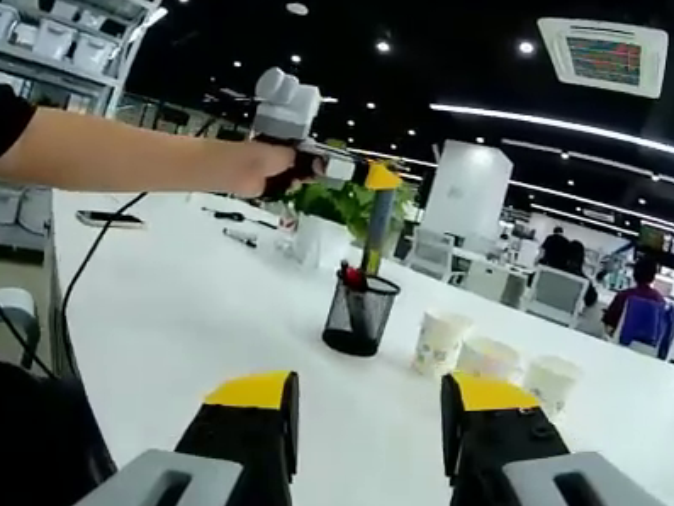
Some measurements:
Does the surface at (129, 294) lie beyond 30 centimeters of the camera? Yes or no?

Yes.

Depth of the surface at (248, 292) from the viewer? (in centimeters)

58.9 centimeters.

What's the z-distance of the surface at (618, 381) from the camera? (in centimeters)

62.5 centimeters.

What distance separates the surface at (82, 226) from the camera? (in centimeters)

54.3 centimeters.

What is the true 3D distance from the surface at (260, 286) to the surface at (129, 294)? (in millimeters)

275 millimeters.

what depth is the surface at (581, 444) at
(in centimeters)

33.6 centimeters.

